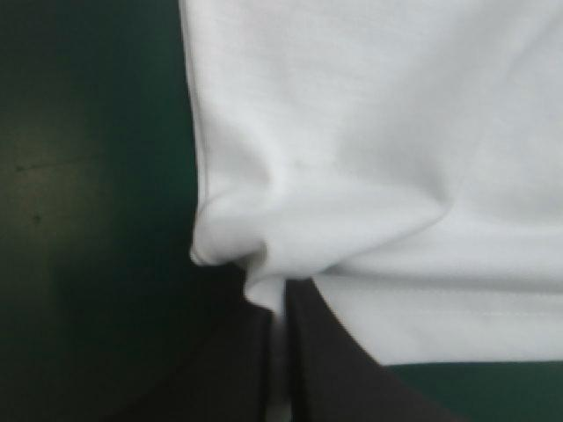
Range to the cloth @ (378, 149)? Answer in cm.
Close to 12.1 centimeters.
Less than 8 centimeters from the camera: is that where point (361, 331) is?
No
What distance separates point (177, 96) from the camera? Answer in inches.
Its depth is about 4.4 inches.
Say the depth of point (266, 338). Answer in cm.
Around 9.2 centimeters.
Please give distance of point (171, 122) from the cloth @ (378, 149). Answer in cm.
Roughly 5.7 centimeters.
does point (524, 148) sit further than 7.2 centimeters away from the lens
Yes
